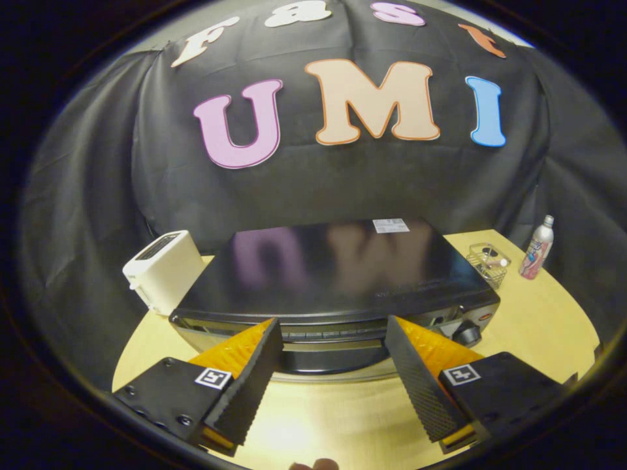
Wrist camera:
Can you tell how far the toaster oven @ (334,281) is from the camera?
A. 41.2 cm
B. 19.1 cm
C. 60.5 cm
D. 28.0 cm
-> B
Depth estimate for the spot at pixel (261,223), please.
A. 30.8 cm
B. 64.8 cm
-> B
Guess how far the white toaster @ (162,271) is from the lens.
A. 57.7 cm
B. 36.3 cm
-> B
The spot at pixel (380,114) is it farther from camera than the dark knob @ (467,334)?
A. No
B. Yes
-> B
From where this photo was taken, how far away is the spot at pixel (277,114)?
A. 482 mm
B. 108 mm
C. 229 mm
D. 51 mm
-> A
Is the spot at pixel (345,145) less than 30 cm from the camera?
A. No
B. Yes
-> A
